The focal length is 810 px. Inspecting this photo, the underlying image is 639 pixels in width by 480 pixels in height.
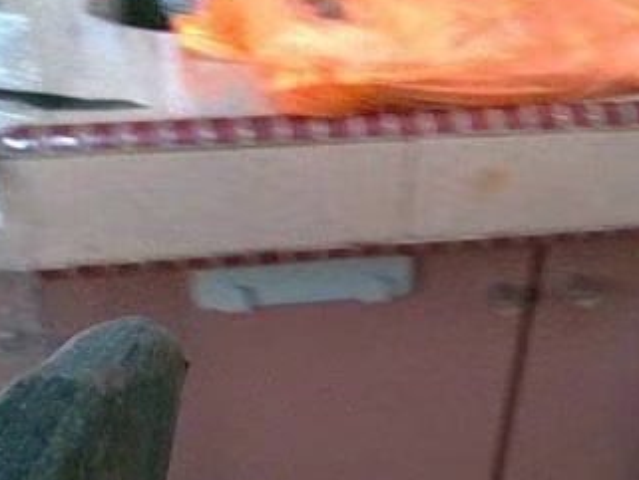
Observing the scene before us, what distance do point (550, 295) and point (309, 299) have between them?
0.17m

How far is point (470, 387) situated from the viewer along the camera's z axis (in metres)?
0.59

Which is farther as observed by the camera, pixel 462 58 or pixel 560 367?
pixel 560 367

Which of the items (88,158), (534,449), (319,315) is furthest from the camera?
(534,449)

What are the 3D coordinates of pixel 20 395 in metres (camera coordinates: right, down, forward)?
(-0.027, 0.014, 0.075)

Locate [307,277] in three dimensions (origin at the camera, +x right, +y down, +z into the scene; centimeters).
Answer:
(-0.7, 2.4, 49.5)

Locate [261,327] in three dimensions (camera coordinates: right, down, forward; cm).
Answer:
(-3.7, 5.7, 51.7)

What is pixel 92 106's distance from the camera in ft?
1.37

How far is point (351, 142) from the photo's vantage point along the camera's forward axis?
408 mm

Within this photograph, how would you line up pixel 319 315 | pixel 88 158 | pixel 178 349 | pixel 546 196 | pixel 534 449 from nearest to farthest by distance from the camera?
pixel 178 349 → pixel 88 158 → pixel 546 196 → pixel 319 315 → pixel 534 449

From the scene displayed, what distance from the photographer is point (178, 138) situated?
15.64 inches

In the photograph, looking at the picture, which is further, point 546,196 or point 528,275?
point 528,275

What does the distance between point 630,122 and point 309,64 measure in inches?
6.86

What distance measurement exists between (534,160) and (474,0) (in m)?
0.09

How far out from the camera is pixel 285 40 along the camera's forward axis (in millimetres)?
454

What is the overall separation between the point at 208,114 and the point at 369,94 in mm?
83

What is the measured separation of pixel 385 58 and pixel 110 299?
19.3 centimetres

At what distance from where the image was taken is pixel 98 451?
0.238 ft

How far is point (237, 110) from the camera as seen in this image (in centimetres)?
42.7

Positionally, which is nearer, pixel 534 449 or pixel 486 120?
pixel 486 120

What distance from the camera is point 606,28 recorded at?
1.474 ft

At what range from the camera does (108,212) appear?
0.40 meters
